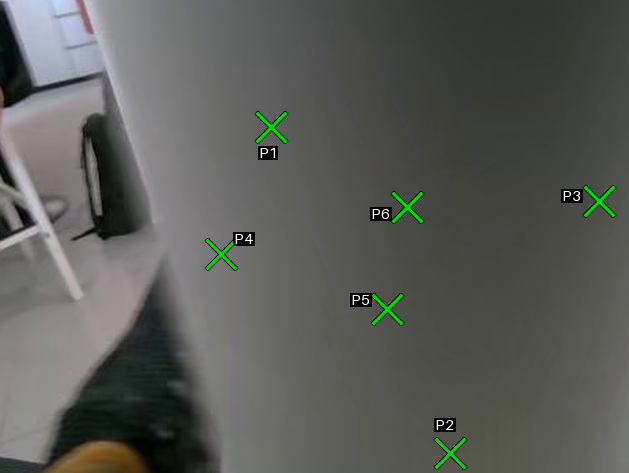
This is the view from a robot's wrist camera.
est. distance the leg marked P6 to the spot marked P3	38 mm.
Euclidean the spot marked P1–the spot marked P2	64 mm.
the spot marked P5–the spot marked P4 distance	37 mm.
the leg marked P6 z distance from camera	97 mm.
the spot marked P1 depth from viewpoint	94 mm.
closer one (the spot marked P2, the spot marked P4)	The spot marked P2.
